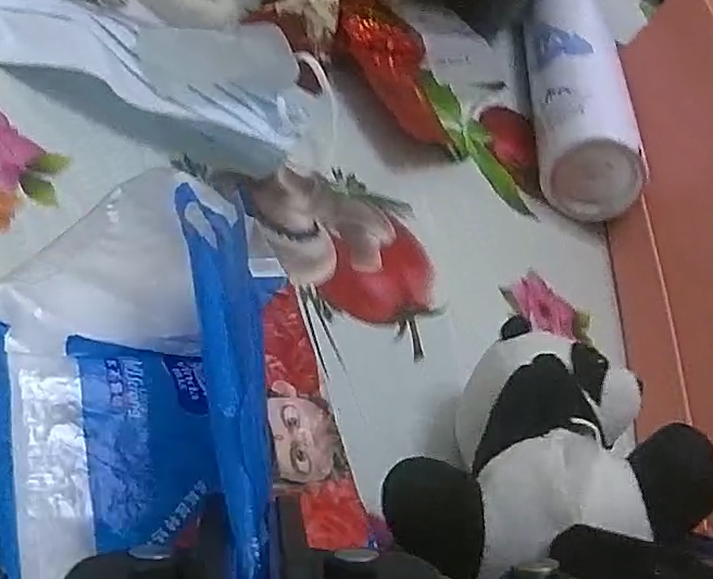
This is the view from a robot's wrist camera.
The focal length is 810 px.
what is distance of the face mask at (125, 45) to the camera
In centimeters, please.
31.8
Along the viewing direction, how far away is pixel (51, 341) (centimeters)?
16.3
Does pixel (625, 147) appear deeper in the image than the blue tissue pack at (137, 404)?
yes
